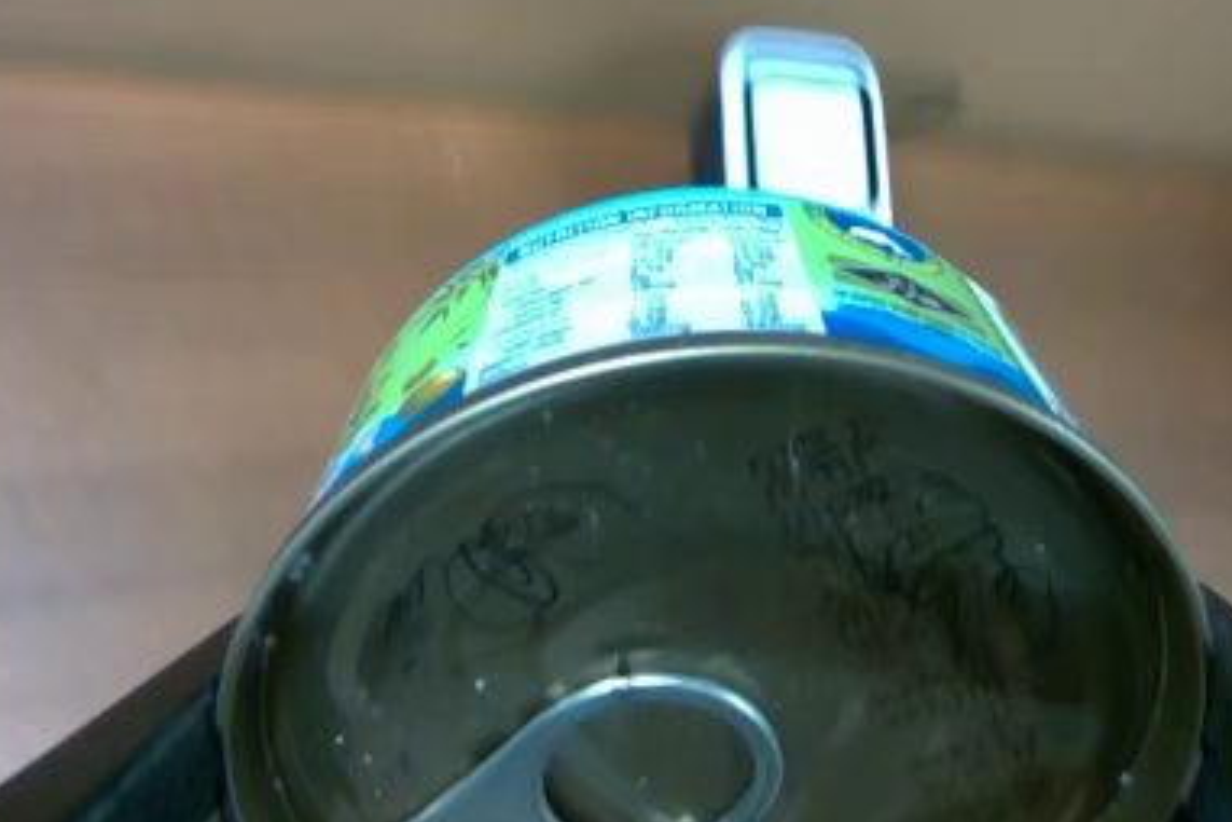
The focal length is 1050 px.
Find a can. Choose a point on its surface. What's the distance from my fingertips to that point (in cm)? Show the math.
Where the fingertips would meet: at (725, 645), depth ~ 9.5 cm
Can: at (729, 584), depth ~ 7.6 cm
Forward = object depth - fingertip depth = 7.6 - 9.5 = -1.9 cm
Right of the fingertips ~ 0.0 cm
Down from the fingertips ~ -1.1 cm
Straight-line distance = sqrt(forward**2 + right**2 + down**2) = sqrt((-1.9)**2 + 0.0**2 + (-1.1)**2) = 2.2 cm
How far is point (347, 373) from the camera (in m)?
0.457
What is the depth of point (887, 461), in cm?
7.4
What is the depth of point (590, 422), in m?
0.071
